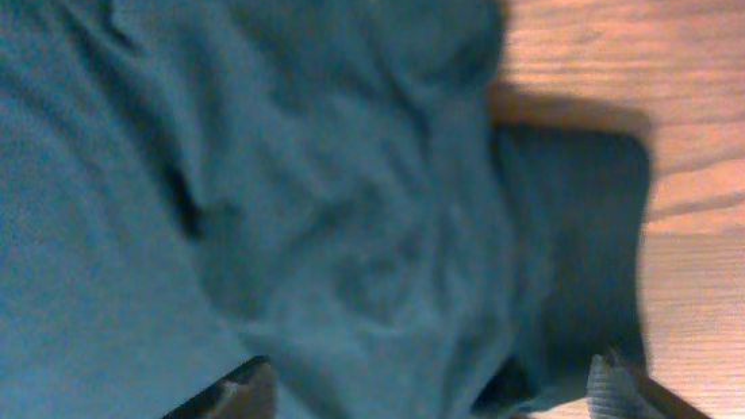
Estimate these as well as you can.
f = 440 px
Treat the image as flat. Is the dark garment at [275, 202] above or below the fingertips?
Above.

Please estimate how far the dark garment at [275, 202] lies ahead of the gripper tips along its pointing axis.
Roughly 16.1 cm.

